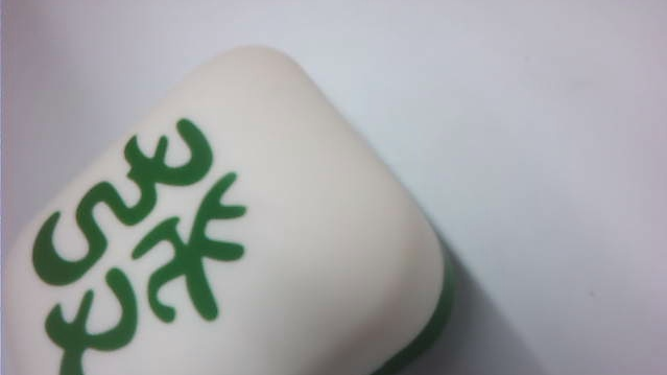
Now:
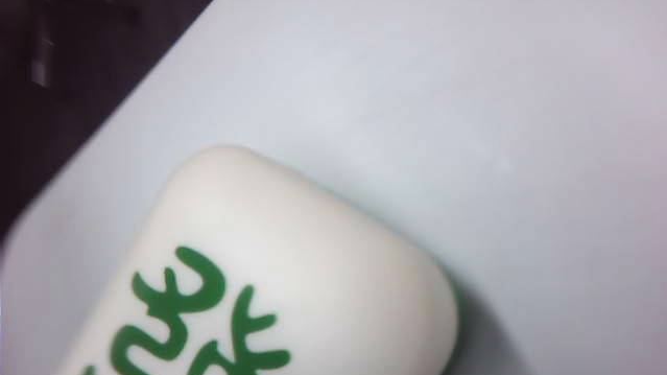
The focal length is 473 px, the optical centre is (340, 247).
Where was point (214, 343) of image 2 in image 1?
moved
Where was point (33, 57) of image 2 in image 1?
out of view
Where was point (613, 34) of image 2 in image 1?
out of view
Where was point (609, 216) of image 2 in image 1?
out of view
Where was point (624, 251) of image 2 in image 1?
out of view
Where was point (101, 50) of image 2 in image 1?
out of view
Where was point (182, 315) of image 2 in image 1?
moved
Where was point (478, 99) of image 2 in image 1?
out of view
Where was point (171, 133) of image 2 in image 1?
out of view
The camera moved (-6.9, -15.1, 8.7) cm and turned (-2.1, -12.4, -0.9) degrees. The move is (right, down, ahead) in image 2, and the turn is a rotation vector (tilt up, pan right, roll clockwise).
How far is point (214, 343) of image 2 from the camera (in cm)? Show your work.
Same point in image 1: it moved, so can't triangulate
Depth: about 10.8 cm
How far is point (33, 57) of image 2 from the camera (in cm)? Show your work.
Same point in image 1: out of view, so can't triangulate
Depth: about 183.2 cm
